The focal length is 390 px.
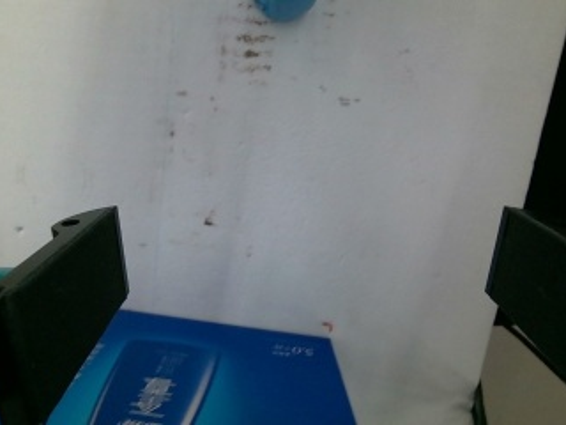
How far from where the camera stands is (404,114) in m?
0.31

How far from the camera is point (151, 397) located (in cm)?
22.1

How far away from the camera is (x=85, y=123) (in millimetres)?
296

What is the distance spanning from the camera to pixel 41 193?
0.30 metres

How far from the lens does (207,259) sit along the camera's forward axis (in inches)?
12.59

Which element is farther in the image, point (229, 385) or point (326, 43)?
point (326, 43)

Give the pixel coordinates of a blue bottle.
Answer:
[283, 7]

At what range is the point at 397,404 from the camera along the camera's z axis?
35.2 cm

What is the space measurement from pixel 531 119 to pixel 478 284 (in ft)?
0.47

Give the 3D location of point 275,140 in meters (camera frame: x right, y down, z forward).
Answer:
(-0.007, -0.057, 0.306)

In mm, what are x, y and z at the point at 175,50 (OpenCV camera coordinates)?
(-82, -124, 290)

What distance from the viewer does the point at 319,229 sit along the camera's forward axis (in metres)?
0.32

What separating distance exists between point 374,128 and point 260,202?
10.8 cm

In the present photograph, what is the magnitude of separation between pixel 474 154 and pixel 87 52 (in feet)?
1.04

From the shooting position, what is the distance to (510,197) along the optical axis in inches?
12.80

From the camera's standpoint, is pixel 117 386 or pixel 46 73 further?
pixel 46 73

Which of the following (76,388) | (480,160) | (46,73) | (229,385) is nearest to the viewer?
(76,388)

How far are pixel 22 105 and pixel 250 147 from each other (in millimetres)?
181
